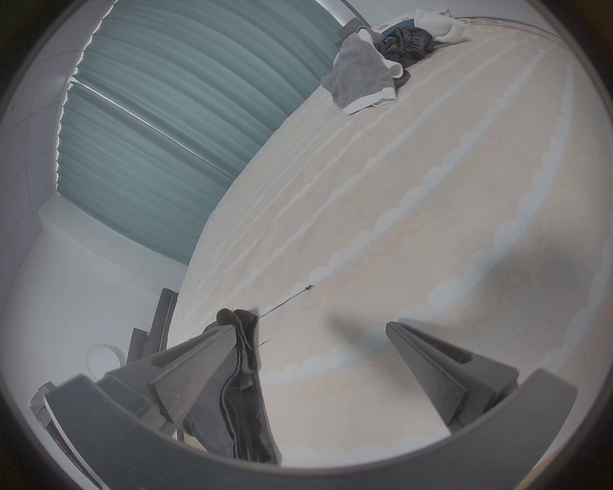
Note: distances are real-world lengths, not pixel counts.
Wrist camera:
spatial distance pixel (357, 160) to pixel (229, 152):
157.2 cm.
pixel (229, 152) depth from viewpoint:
133.5 cm.
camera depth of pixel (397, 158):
15.0 cm.
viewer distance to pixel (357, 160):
19.7 cm.
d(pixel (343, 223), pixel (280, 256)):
10.0 cm.
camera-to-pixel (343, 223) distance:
16.7 cm.
